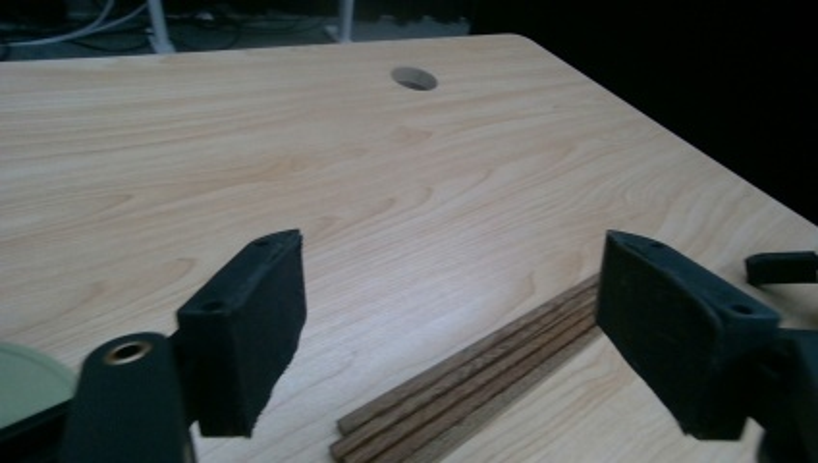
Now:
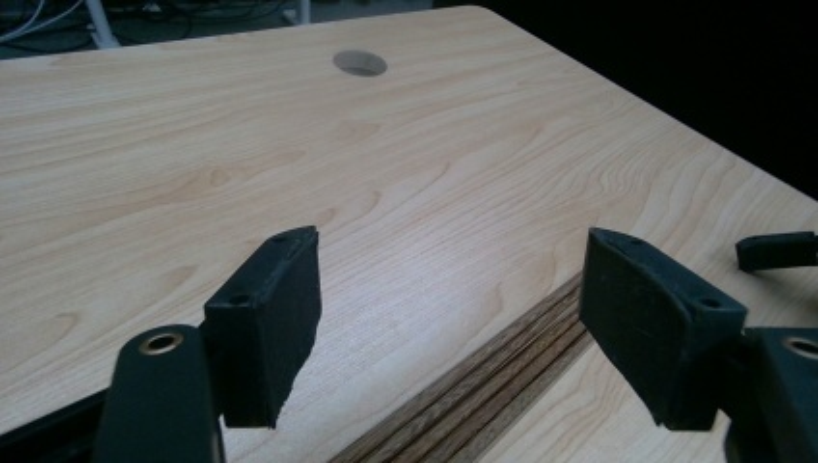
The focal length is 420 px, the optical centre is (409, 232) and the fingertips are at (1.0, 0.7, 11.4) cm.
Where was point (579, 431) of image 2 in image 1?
[596, 394]
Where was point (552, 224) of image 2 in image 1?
[580, 229]
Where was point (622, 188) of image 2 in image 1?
[644, 204]
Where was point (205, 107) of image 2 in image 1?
[283, 105]
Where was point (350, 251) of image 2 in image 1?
[405, 234]
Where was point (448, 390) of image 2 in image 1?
[465, 362]
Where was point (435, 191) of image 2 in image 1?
[478, 192]
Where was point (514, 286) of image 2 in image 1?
[545, 275]
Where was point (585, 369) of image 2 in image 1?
[604, 347]
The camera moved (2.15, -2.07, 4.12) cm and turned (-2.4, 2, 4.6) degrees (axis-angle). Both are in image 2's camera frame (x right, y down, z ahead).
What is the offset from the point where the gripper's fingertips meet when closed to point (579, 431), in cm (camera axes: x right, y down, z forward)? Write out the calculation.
In image 1: (596, 394)
Lens distortion: small
Corrected for the turn = (596, 394) rotated by (2.4, -2, -4.6) degrees = (587, 357)
Parallax in y = 357 - 431 = -74 px
Pixels from centre = 357 - 232 = 125 px
Depth = (focal length * move down - pixels from centre * move ahead) / parallax = (420 * (-2.07) - 125 * 4.12) / (-74) = (-869.4 - 515) / (-74) = -1384.4 / (-74) = 18.7 cm
Right of the camera = (x - centre x) * depth / focal length = (579 - 409) * 18.7 / 420 = 7.6 cm
Down from the camera = (y - centre y) * depth / focal length = (431 - 232) * 18.7 / 420 = 8.9 cm
From the fingertips = (right, down, depth) - fingertips = (7.6, 8.9, 18.7) - (1.0, 0.7, 11.4) = (6.6, 8.2, 7.3) cm
Would closing now pinch that exact spot? no
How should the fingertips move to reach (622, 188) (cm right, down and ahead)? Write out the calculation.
In image 1: (644, 204)
Lens distortion: small
Corrected for the turn = (644, 204) rotated by (2.4, -2, -4.6) degrees = (623, 169)
Parallax in y = 169 - 188 = -19 px
Pixels from centre = 169 - 232 = -63 px
Depth = (focal length * move down - pixels from centre * move ahead) / parallax = (420 * (-2.07) - (-63) * 4.12) / (-19) = (-869.4 - (-259.56)) / (-19) = -609.84 / (-19) = 32.1 cm
Right of the camera = (x - centre x) * depth / focal length = (622 - 409) * 32.1 / 420 = 16.3 cm
Down from the camera = (y - centre y) * depth / focal length = (188 - 232) * 32.1 / 420 = -3.4 cm
From the fingertips = (right, down, depth) - fingertips = (16.3, -3.4, 32.1) - (1.0, 0.7, 11.4) = (15.3, -4.1, 20.7) cm
Would closing now pinch that exact spot? no
